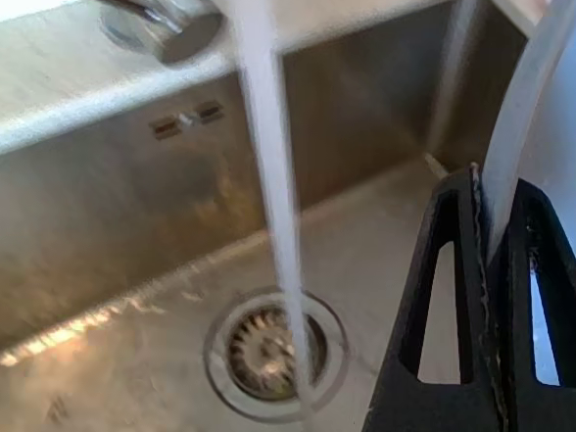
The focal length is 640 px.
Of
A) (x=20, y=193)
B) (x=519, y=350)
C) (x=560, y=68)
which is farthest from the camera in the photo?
(x=20, y=193)

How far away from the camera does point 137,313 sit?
571 mm

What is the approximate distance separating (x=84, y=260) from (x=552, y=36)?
17.43 inches

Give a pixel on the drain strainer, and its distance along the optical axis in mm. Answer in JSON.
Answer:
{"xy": [274, 352], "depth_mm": 556}

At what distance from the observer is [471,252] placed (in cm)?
10.7

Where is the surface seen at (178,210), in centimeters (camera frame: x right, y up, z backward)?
(-8.1, 0.4, -51.8)

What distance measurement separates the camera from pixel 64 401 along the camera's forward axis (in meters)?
0.538

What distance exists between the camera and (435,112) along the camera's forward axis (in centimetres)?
57.9

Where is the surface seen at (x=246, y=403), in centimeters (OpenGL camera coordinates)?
(-3.1, -15.4, -53.3)

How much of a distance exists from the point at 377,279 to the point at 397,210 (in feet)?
0.258

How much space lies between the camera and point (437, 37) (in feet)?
1.694

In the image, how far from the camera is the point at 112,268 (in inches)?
21.00

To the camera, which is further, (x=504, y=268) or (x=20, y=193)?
(x=20, y=193)

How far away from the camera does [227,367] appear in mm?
549

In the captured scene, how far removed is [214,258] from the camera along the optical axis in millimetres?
592

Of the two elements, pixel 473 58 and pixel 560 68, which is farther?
pixel 473 58

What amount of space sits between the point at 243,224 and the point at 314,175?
7.7cm

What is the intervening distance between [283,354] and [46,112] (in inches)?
10.48
